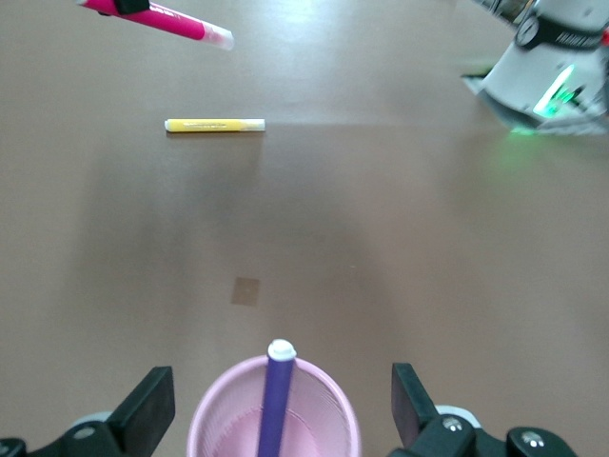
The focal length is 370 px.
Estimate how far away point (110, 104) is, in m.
0.520
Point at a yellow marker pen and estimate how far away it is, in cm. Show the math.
Pixel: (214, 125)
Edges: (165, 126), (265, 126)
Size in pixels = 265 - 165 = 100 px
True size: about 13.4 cm
Depth = focal length * true size / size in pixels = 370 * 13.4 / 100 = 49.6 cm
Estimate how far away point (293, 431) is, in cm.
26.0
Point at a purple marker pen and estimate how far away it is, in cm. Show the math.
Pixel: (277, 398)
Edges: (263, 397), (287, 399)
Size in pixels = sqrt((287 - 263)^2 + (399 - 397)^2) = 24 px
True size: about 1.2 cm
Depth = focal length * true size / size in pixels = 370 * 1.2 / 24 = 18.5 cm
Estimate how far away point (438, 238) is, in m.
0.436
